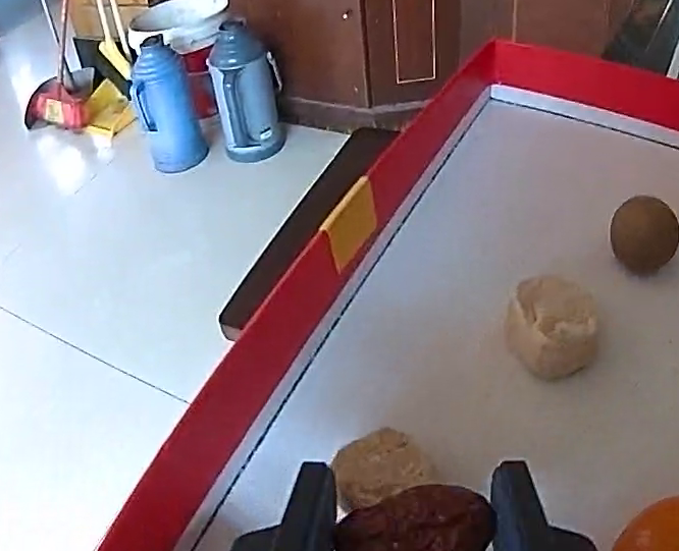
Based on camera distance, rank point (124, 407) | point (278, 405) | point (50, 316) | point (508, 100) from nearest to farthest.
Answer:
1. point (278, 405)
2. point (508, 100)
3. point (124, 407)
4. point (50, 316)

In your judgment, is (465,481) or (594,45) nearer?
(465,481)

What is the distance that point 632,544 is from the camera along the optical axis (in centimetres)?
9.9

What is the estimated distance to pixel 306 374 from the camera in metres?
0.162

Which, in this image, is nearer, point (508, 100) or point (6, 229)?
point (508, 100)

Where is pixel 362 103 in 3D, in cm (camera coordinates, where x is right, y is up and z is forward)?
(5.2, 43.8, 155.4)

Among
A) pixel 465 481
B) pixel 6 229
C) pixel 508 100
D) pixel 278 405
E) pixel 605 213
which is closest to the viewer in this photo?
pixel 465 481

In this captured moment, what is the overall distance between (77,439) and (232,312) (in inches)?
25.66

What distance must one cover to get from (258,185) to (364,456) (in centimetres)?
144.4

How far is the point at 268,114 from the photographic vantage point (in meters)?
1.561

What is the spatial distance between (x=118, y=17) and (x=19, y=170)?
1.829 ft

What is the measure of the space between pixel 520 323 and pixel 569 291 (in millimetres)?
17

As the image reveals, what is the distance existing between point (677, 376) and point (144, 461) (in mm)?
1010

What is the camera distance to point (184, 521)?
128mm

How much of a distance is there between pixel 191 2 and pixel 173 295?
92.4 cm

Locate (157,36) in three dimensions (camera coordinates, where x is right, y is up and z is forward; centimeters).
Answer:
(-46.2, 59.8, 144.3)

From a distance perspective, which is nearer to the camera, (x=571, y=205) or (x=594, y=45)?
(x=571, y=205)

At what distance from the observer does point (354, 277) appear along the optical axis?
179 millimetres

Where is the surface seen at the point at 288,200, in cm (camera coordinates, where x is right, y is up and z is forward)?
(-12.3, 17.9, 148.1)

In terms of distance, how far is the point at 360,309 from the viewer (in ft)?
0.575

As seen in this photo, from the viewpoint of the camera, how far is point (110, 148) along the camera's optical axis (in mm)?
1770

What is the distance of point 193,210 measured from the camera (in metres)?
1.494

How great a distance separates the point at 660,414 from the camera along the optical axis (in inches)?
5.50
